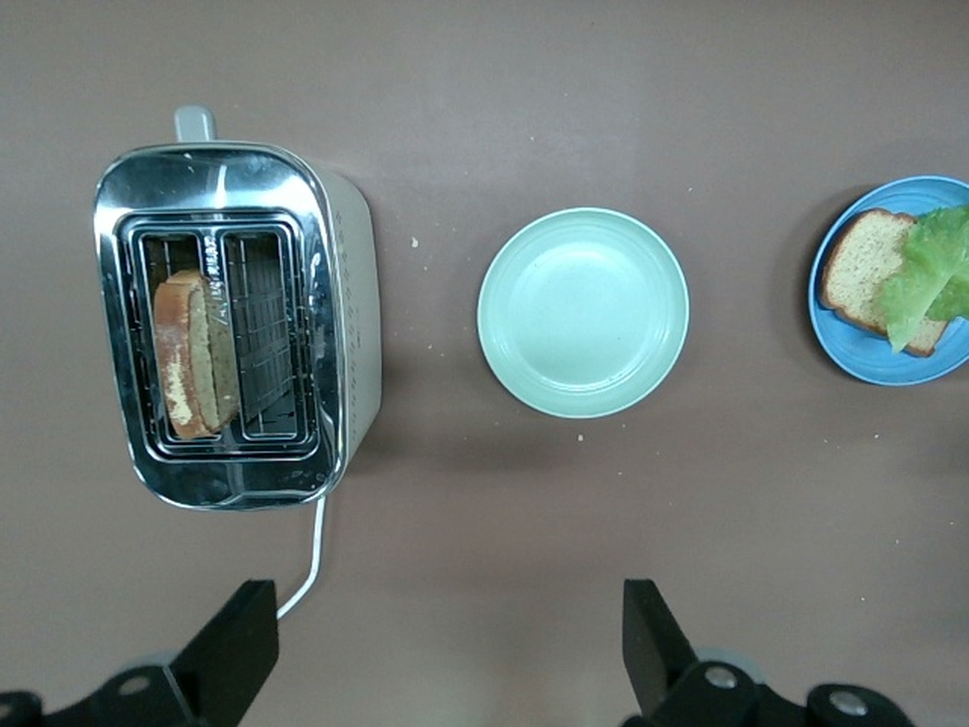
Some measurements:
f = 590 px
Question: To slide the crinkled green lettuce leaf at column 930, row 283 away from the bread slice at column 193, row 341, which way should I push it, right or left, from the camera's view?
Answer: right

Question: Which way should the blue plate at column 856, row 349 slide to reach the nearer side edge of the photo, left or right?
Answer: right

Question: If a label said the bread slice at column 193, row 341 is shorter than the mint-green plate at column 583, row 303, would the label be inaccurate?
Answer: no

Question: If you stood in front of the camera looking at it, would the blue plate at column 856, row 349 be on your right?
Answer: no

